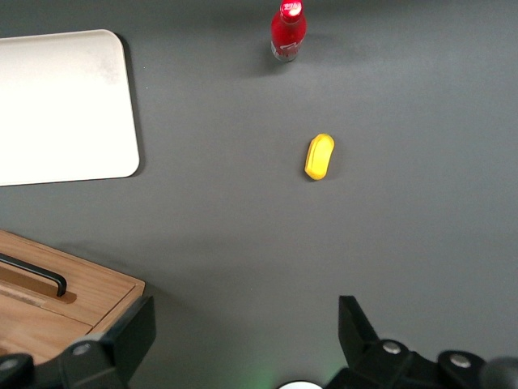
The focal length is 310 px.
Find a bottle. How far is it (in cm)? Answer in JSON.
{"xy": [288, 22], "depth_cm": 41.5}
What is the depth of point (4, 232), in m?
0.633
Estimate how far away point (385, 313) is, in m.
0.652
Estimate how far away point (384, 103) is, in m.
0.571
